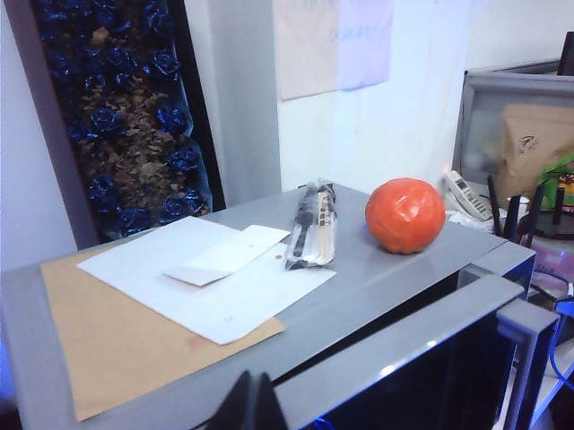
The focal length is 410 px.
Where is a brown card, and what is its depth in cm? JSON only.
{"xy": [124, 349], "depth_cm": 28.9}
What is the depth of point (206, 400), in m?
0.248
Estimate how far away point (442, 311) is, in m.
0.326
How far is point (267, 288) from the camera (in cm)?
35.4
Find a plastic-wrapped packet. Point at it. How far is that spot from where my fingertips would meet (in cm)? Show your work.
Where the fingertips would meet: pixel (254, 378), depth: about 9.5 cm
Plastic-wrapped packet: pixel (311, 246), depth: about 41.2 cm
Ahead = object depth - fingertip depth = 41.2 - 9.5 = 31.7 cm
Right of the fingertips: about 2.7 cm
Down from the fingertips: about -0.7 cm
Total distance = sqrt(ahead^2 + right^2 + down^2) = sqrt(31.7^2 + 2.7^2 + (-0.7)^2) = 31.8 cm
